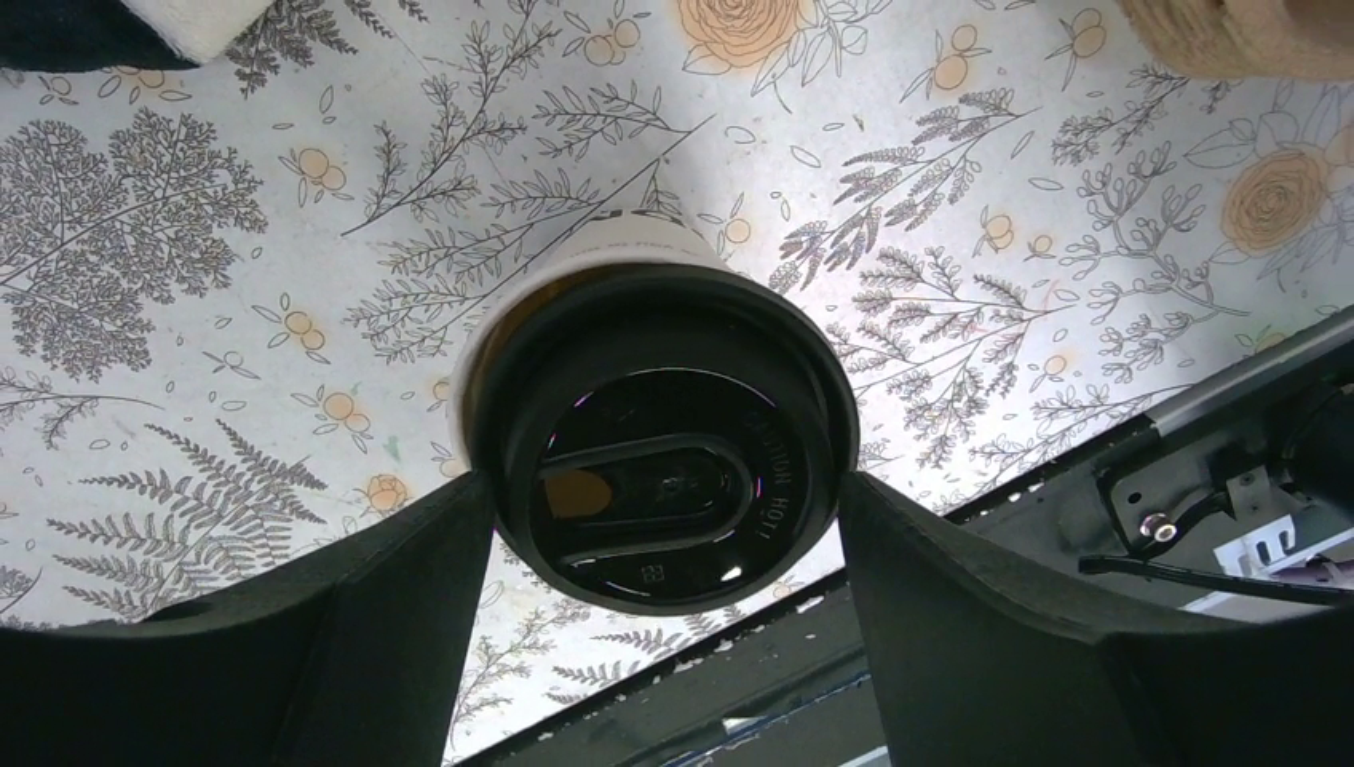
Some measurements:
For a 6.5 inches opening, is the cup located at <655, 424> narrow enough?
Options: Yes | No
Answer: Yes
Estimate the distance between the camera and the cup located at <655, 424>.
Options: 48.3 inches | 5.5 inches | 23.5 inches | 11.4 inches
Answer: 5.5 inches
